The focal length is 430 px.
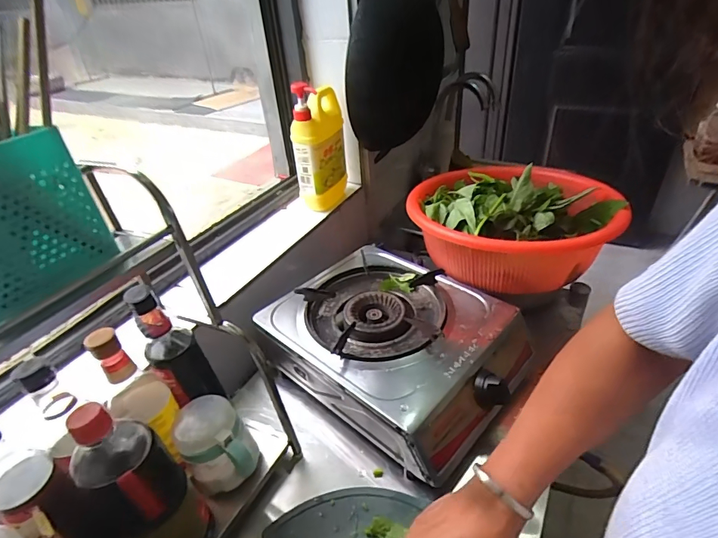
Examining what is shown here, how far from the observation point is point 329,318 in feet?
2.329

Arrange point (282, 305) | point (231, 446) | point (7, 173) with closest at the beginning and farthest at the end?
point (7, 173) < point (231, 446) < point (282, 305)

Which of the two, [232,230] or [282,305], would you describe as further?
[232,230]

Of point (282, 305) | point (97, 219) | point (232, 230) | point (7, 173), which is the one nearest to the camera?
point (7, 173)

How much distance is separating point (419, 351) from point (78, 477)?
420mm

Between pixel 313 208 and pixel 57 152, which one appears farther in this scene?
pixel 313 208

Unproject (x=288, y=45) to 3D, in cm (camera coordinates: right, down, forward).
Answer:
(-15.0, -47.4, 90.7)

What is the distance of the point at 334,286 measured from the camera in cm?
75.9

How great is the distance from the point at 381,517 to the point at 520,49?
103.67 inches

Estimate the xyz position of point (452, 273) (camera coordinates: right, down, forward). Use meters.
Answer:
(0.165, 0.007, 0.755)

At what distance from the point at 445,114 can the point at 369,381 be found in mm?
849

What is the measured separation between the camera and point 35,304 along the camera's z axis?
1.212 ft

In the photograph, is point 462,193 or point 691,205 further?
point 691,205

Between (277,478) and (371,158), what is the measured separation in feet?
2.324

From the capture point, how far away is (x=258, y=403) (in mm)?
735

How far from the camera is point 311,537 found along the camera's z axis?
1.709 feet

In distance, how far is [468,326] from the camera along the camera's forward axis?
0.654 meters

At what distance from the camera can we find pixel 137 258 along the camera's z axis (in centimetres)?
44.0

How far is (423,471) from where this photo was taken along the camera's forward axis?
1.754 feet

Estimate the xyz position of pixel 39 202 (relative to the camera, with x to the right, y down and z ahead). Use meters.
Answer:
(-0.274, -0.057, 0.366)

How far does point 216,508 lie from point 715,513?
1.707 ft

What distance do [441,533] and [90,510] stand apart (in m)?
0.361

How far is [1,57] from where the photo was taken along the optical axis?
14.74 inches
